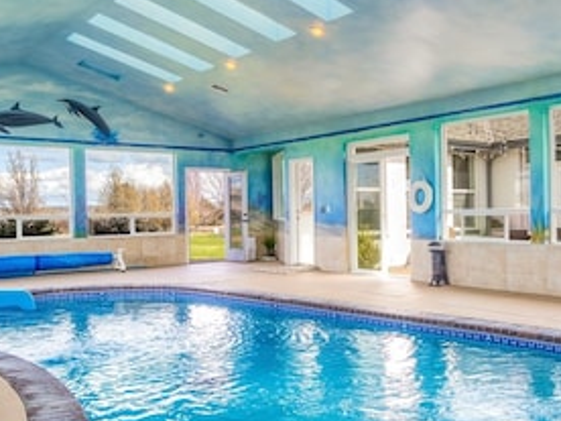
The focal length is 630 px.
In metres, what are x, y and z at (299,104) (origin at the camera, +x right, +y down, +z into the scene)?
(0.39, -1.78, 10.98)

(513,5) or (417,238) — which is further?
(417,238)

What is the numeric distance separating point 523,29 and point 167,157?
352 inches

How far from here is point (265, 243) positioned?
1428 cm

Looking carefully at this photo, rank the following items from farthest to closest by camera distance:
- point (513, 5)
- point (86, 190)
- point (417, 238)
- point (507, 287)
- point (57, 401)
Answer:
point (86, 190) → point (417, 238) → point (507, 287) → point (513, 5) → point (57, 401)

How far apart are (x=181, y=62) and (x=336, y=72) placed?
2.86 metres

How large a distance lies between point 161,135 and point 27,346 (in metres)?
7.72

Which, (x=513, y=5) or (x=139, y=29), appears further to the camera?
(x=139, y=29)

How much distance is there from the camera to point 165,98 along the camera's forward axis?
12809 mm

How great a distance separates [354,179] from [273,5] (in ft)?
13.7

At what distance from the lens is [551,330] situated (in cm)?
529

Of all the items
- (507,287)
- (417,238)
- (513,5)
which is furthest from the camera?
(417,238)

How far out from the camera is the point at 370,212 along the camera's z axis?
443 inches

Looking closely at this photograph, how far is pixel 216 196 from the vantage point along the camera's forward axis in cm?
1509

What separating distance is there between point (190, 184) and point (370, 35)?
7.46 metres

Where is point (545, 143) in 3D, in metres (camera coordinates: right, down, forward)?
(3.37, -0.87, 7.58)

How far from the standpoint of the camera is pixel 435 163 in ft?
30.4

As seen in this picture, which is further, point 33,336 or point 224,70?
point 224,70

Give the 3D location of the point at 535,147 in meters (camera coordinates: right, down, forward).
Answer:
(3.28, -0.82, 7.69)

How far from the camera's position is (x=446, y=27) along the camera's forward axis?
276 inches

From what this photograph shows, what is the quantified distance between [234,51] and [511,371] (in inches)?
264

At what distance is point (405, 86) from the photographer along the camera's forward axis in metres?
8.97

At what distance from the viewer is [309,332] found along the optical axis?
6721mm
